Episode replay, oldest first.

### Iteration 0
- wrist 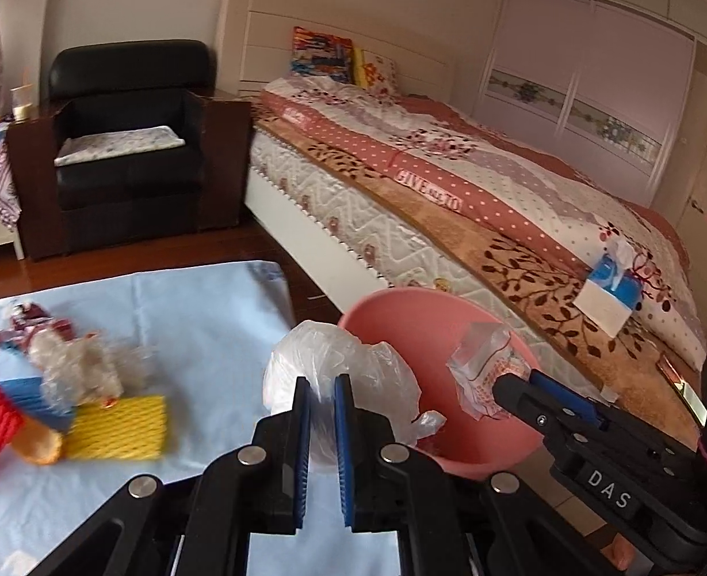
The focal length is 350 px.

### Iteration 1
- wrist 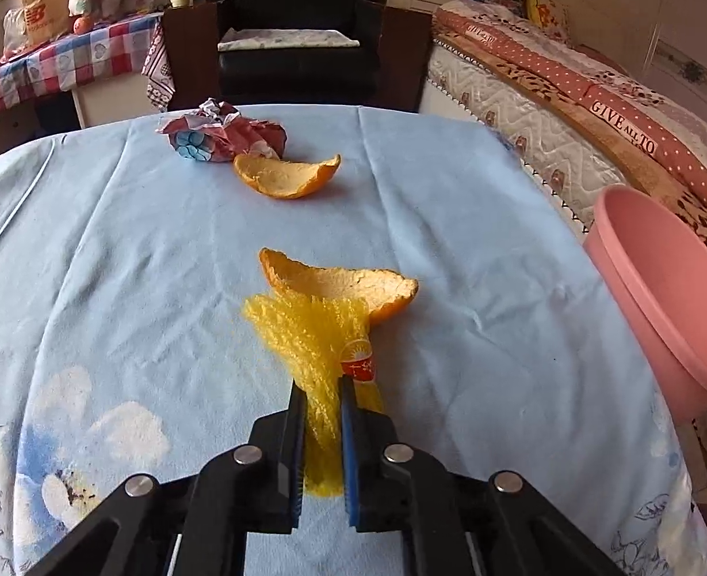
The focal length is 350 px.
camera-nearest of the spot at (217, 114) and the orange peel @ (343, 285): the orange peel @ (343, 285)
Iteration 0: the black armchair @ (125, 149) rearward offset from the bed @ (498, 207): 33 cm
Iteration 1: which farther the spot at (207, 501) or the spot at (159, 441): the spot at (159, 441)
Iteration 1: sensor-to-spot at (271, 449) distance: 8 cm
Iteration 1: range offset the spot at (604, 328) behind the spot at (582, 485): 6 cm
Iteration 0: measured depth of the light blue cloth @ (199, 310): 33 cm
